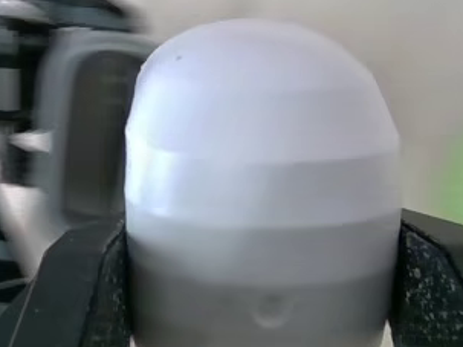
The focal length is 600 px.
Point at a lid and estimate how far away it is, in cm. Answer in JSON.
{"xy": [262, 228], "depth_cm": 7.9}
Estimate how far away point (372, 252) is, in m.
0.084
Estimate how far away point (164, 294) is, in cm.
8.5
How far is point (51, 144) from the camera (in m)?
0.185
